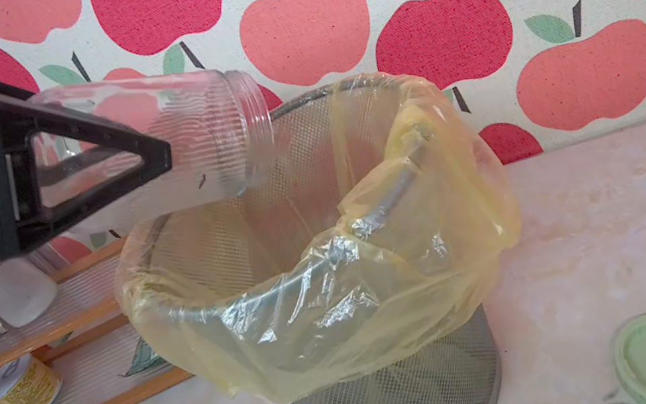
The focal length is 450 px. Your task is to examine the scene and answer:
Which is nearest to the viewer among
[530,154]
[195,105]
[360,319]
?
[360,319]

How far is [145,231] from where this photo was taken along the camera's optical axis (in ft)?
1.229

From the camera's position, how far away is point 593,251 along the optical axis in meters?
0.463

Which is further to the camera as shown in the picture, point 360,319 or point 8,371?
point 8,371

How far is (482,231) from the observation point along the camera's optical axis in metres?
0.275

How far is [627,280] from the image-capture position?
42.1 cm

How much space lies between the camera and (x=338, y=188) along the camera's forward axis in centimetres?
46.1

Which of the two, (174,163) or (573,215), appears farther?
(573,215)

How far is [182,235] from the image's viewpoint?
39.1 cm

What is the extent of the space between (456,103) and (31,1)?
61.7 cm

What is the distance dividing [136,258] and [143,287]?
38 millimetres

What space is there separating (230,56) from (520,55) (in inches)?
16.29

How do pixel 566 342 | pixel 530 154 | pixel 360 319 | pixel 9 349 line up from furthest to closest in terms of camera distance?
1. pixel 530 154
2. pixel 9 349
3. pixel 566 342
4. pixel 360 319

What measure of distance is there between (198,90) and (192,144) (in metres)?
0.031

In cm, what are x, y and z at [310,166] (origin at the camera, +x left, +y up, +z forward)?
(0.9, 3.5, 45.0)

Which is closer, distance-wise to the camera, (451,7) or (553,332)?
(553,332)

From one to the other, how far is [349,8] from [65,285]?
53.2 cm

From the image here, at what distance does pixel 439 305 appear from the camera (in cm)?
26.9

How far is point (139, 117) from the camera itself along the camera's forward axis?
25.1 cm

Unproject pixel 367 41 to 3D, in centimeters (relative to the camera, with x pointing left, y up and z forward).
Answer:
(-6.7, 21.1, 61.7)

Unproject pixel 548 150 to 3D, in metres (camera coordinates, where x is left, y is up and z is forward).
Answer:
(-0.348, 0.074, 0.648)

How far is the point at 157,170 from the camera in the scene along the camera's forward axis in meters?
0.241

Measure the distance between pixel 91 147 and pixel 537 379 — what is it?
15.67 inches
